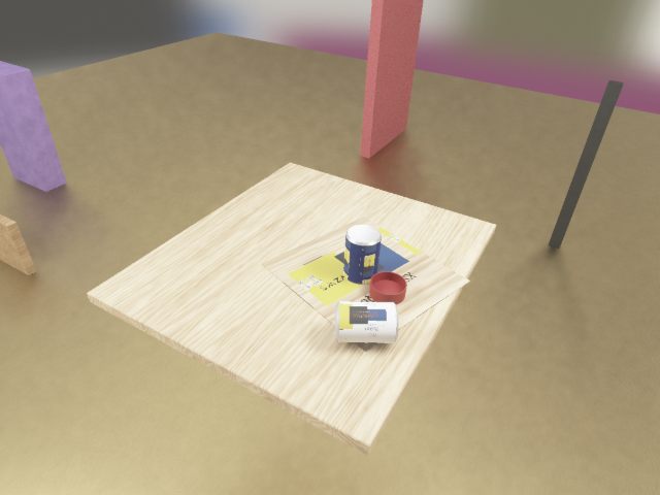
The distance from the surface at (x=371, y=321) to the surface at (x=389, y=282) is 19.5 centimeters.
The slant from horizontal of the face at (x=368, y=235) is 0°.
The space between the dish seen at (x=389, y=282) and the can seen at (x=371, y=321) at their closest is 5.0 centimeters.
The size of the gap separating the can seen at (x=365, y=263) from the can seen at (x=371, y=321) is 10.9 centimeters.
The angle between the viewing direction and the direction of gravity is 54°.
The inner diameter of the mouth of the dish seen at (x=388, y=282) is 7.1 centimeters.
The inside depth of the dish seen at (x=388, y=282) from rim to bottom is 2.2 centimeters.
